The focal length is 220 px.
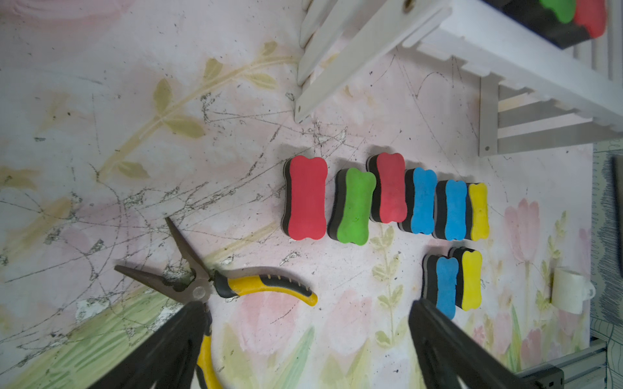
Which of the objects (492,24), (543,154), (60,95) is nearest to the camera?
(492,24)

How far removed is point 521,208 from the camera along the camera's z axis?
0.36 m

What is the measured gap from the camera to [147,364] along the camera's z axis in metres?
0.06

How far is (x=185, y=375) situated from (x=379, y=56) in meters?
0.15

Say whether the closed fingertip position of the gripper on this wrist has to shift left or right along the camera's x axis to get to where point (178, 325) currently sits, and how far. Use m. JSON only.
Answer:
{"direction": "left", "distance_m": 0.046}

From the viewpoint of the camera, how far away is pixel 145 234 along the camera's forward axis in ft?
0.55

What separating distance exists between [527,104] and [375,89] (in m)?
0.20

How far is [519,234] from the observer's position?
0.36m

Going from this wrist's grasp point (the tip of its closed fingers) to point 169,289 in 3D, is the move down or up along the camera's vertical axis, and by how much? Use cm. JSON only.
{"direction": "down", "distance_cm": 2.1}

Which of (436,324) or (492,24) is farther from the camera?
(492,24)

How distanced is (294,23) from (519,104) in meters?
0.30

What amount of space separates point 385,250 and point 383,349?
107 mm

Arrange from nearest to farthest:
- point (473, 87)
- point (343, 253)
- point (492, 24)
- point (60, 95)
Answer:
point (492, 24), point (60, 95), point (343, 253), point (473, 87)

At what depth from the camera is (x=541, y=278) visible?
1.247ft

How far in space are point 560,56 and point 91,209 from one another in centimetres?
31.4

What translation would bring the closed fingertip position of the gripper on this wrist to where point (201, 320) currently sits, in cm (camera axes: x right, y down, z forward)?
(-4.6, 0.3, 0.0)

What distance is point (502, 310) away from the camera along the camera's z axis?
338 mm

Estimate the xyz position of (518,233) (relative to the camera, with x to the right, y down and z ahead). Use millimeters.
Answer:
(346, 68, 357)

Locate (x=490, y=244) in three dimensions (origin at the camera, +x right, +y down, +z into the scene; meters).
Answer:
(0.277, 0.078, 0.330)

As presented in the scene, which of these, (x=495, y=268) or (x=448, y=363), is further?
(x=495, y=268)

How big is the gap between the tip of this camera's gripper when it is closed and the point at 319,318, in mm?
148

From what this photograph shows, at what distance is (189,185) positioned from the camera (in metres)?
0.18

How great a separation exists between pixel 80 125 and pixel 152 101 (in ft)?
0.16

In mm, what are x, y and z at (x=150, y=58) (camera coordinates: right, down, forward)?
(-124, -97, 172)

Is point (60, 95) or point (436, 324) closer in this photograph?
point (436, 324)

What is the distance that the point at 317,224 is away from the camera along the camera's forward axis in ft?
0.66

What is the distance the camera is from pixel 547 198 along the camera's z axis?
1.287 ft
